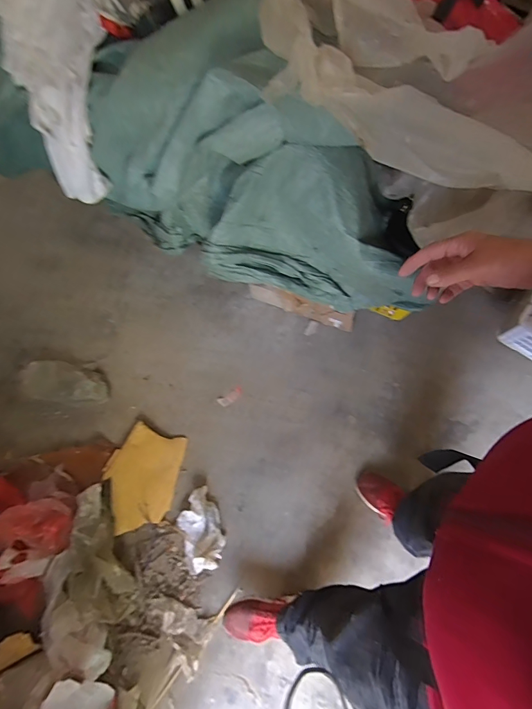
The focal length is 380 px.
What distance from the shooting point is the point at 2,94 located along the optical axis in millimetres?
891

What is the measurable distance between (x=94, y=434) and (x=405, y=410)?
100.8 cm

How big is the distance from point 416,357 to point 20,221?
1624 mm

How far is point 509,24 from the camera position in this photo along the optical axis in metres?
0.60

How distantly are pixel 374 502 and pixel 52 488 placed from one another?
94.6 centimetres

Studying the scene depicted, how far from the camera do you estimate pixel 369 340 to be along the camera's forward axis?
133.8cm

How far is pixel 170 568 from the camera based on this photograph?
116.3 cm

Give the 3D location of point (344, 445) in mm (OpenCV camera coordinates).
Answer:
(256, 281, 1236)

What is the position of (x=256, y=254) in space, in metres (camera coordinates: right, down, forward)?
(-0.017, -0.212, 0.771)

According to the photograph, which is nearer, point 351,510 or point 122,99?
point 122,99

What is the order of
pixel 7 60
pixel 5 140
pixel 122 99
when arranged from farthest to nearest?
pixel 5 140, pixel 7 60, pixel 122 99

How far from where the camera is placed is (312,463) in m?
1.23

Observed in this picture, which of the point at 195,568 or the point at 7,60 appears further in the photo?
the point at 195,568

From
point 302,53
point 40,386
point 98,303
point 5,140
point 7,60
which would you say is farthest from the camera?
point 98,303

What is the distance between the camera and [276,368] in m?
1.31

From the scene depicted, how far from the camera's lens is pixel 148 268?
1.46 meters

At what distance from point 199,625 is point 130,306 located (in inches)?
39.36

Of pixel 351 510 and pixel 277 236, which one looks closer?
pixel 277 236

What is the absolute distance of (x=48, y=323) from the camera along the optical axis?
4.675 feet

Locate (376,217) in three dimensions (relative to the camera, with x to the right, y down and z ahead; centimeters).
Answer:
(21.4, -26.6, 69.4)

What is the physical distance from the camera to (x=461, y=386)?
1.28 meters

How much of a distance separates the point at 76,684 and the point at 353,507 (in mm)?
785

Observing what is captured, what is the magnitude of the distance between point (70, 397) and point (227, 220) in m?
0.89
